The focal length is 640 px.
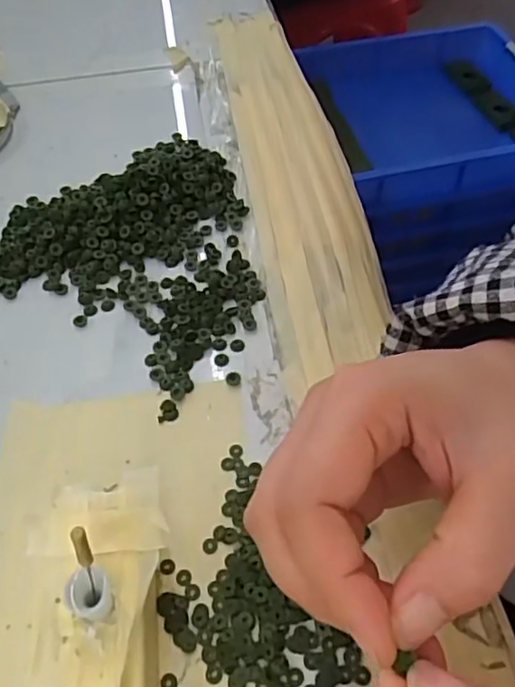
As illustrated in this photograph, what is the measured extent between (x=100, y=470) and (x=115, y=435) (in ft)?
0.058

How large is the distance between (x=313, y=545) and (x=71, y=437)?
0.153 metres

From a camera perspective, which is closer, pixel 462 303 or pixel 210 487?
pixel 462 303

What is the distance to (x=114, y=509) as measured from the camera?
233mm

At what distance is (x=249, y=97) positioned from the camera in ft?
1.423

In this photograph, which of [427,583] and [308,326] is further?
[308,326]

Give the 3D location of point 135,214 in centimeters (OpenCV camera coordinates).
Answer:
(-7.0, -7.4, 35.8)

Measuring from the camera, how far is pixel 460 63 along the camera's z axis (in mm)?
1138

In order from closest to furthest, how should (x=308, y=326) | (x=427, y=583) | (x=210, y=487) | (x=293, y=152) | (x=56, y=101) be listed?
(x=427, y=583) < (x=210, y=487) < (x=308, y=326) < (x=293, y=152) < (x=56, y=101)

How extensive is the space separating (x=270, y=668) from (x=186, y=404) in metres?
0.114

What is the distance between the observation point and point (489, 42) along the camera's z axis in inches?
44.17

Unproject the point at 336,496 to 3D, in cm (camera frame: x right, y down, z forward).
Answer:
(2.1, 4.2, 17.8)

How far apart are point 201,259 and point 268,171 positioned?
0.080 metres

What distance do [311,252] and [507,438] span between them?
17.3 centimetres

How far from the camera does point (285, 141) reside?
1.336 ft

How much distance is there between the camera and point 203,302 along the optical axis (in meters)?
0.326

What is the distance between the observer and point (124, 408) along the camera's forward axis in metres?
0.298

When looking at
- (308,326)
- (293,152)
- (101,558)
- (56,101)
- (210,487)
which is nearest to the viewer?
(101,558)

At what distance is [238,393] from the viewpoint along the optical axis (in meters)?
0.300

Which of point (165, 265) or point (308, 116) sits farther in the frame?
point (308, 116)

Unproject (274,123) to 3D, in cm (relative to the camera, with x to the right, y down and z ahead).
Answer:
(1.1, -14.9, 41.9)

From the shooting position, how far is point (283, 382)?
0.303 m

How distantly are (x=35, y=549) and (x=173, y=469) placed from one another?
67 millimetres
